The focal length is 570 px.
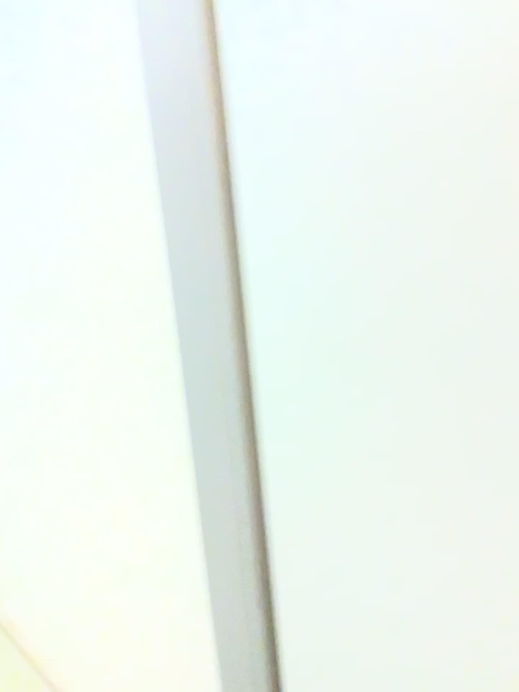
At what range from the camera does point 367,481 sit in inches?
17.2

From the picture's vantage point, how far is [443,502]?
35cm

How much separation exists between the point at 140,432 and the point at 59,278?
1.13ft

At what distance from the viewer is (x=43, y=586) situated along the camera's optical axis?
162 cm

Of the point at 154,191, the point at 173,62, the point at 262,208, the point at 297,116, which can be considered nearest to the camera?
the point at 297,116

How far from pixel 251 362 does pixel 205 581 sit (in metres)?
0.40

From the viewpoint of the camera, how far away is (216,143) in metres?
0.62

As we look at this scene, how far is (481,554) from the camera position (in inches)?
12.7

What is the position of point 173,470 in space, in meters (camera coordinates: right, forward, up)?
(-0.15, 1.00, -0.23)

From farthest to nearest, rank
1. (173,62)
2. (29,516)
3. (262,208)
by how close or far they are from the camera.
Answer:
(29,516) → (173,62) → (262,208)

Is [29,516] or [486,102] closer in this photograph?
[486,102]

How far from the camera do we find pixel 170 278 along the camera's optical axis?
2.46 ft

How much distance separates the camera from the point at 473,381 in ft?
0.99

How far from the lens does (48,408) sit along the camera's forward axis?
4.26 ft

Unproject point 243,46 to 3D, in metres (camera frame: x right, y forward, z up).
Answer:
(-0.01, 0.51, 0.26)

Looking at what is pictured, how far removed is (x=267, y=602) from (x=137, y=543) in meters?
0.51

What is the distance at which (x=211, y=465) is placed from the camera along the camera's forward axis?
30.4 inches

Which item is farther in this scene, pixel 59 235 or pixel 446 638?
pixel 59 235

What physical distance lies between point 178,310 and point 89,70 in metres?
0.43

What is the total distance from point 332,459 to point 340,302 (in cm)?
14

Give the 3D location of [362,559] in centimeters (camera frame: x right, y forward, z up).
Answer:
(8, 47, -18)

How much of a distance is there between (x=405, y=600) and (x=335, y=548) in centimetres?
11

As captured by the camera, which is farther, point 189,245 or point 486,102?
point 189,245
